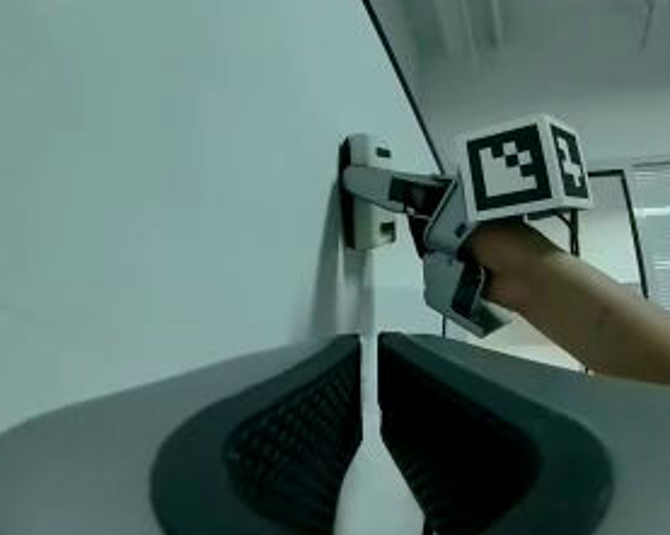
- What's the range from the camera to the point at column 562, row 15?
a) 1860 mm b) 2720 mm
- a
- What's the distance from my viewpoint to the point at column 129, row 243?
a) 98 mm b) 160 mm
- b
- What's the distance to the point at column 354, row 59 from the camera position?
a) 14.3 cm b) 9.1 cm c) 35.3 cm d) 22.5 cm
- c
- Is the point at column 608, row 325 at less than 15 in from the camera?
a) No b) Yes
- b
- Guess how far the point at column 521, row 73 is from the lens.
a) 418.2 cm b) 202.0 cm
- b
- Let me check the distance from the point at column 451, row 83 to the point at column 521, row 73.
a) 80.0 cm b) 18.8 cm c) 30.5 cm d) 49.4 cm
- d
